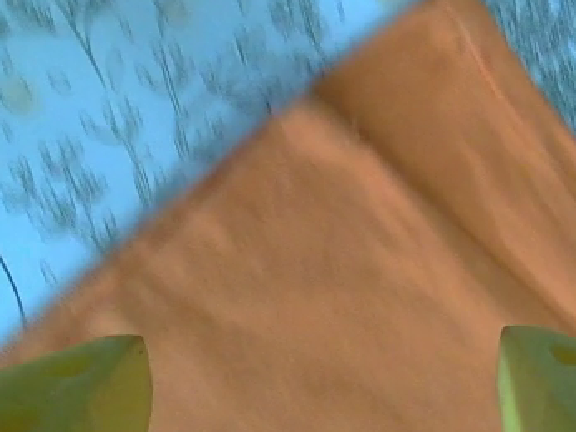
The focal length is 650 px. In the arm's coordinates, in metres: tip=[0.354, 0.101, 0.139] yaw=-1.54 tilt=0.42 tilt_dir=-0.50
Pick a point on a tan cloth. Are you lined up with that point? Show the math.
Tan cloth: pixel (322, 298)
Going straight down, the gripper lands at: (233, 199)
Gap right in the picture ~ 0.030 m
Gap up in the picture ~ -0.037 m
Picture right, in the arm's axes = (cos(yaw), sin(yaw)) = (cos(-1.54), sin(-1.54)) = (0.031, -1.000)
Picture up, in the arm's axes = (-sin(yaw), cos(yaw)) = (1.000, 0.031)
Move = gap right * picture right + gap up * picture up = 0.030 * (0.031, -1.000) + (-0.037) * (1.000, 0.031) = (-0.036, -0.031) m
Goal = tip + move = (0.354, 0.101) + (-0.036, -0.031) = (0.318, 0.070) m
Length of the move = sqrt((-0.036)**2 + (-0.031)**2) = 0.048 m
Lined up (within 0.02 m)? 0.048 >= 0.02, so no
